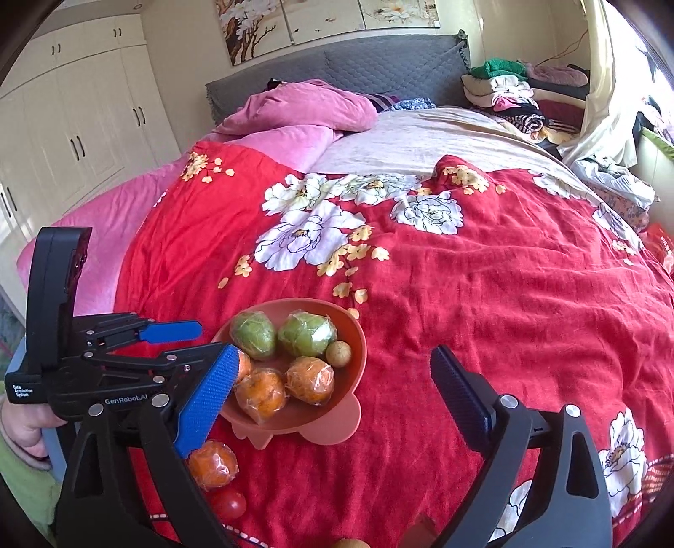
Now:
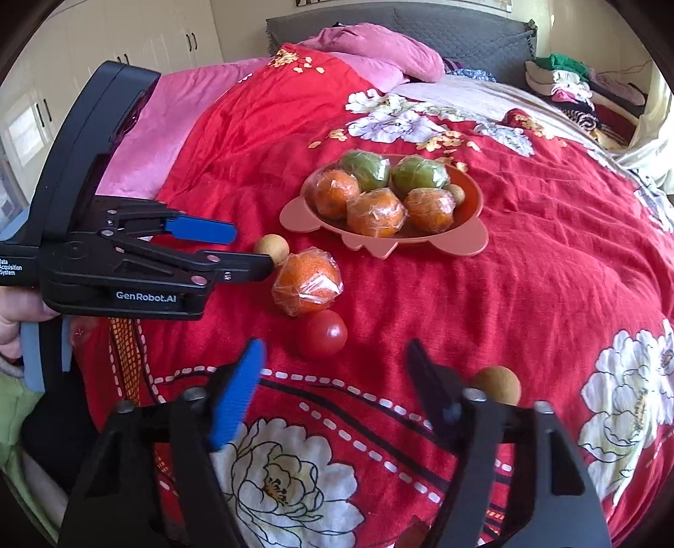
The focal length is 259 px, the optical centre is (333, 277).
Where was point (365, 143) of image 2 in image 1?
[268, 274]
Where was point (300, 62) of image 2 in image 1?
[209, 168]
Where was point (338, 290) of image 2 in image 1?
[233, 473]
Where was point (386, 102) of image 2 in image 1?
[303, 191]
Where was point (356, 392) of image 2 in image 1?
[255, 541]
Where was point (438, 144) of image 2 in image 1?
[341, 261]
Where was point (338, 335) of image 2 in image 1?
[237, 507]
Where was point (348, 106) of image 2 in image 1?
[265, 205]
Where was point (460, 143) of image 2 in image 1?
[366, 253]
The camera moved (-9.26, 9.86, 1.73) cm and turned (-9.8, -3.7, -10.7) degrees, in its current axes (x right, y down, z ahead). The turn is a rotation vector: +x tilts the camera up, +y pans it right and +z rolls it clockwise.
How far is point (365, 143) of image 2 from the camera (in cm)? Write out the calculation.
Match in image 1: (268, 274)
Lens distortion: too large to triangulate
Estimated depth ≈ 28.8 cm
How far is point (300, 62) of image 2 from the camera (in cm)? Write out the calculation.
Match in image 1: (209, 168)
Lens distortion: too large to triangulate
Estimated depth ≈ 35.9 cm
